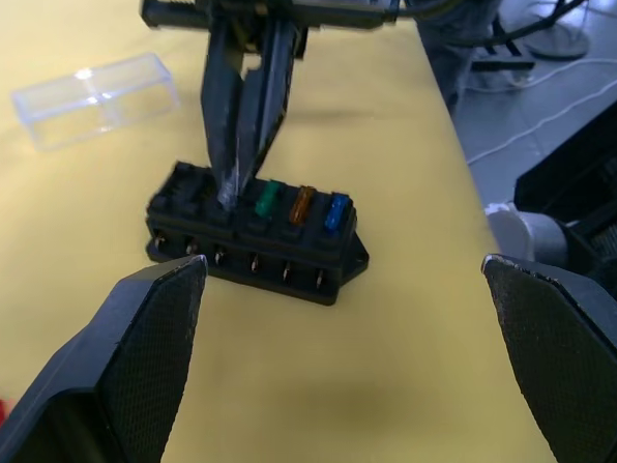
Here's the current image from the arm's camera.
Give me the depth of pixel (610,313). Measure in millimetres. 67
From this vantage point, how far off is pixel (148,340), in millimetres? 68
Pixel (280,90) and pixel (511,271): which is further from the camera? pixel (280,90)
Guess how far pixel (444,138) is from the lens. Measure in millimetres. 259
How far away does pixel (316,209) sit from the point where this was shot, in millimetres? 175
